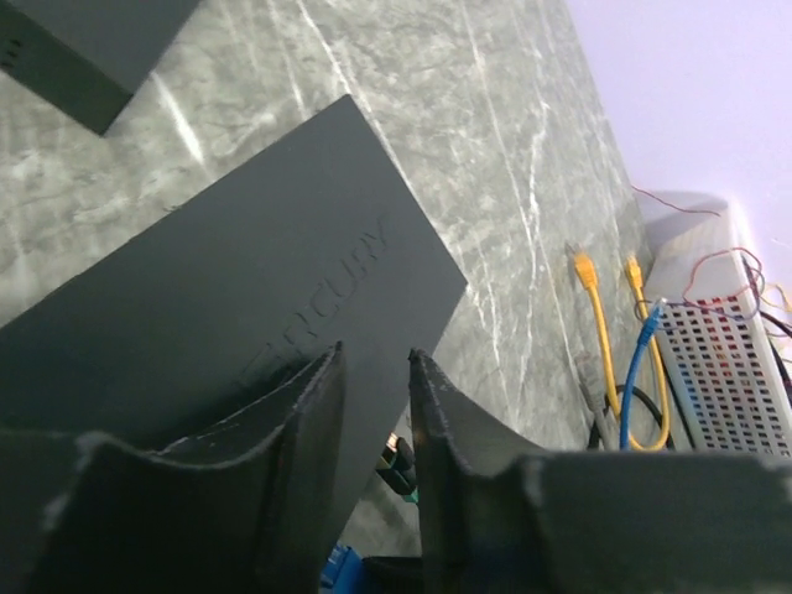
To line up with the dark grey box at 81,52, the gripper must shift left.
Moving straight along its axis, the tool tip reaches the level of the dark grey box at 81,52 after 4cm.
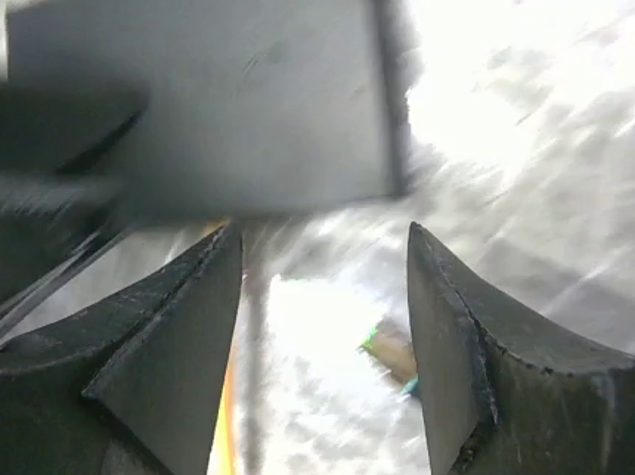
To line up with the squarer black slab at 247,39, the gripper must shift left.
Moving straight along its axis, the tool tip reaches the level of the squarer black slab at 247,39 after 8cm.
